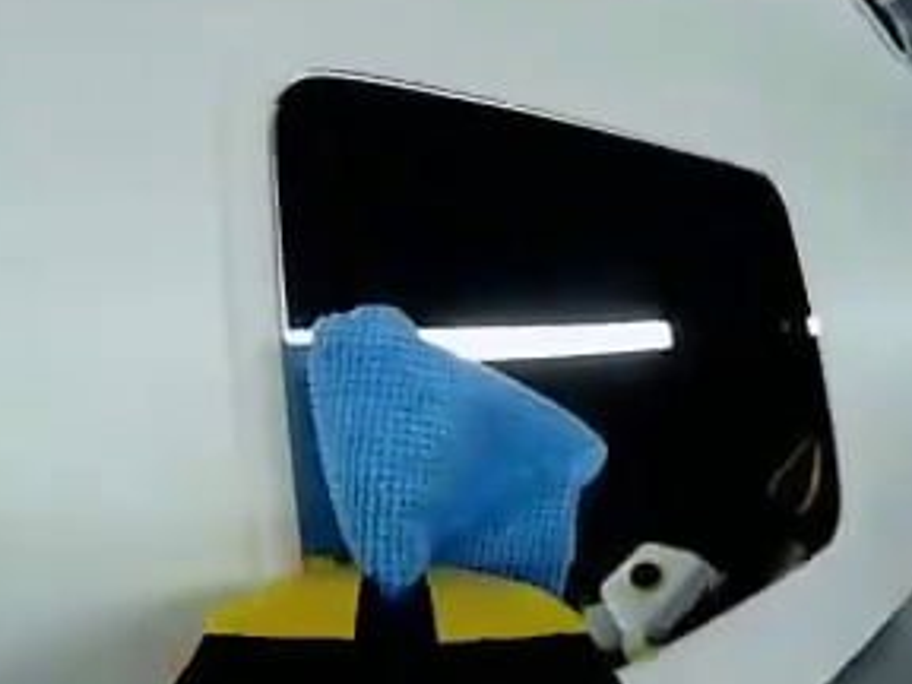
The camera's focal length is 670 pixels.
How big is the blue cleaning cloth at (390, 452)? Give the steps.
Real size ~ 6.9 cm
Opposite edges: (288, 396), (570, 553)
Size in pixels = sqrt((570 - 288)**2 + (553 - 396)**2) = 323 px
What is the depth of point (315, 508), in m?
0.13
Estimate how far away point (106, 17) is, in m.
0.15
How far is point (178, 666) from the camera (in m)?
0.12
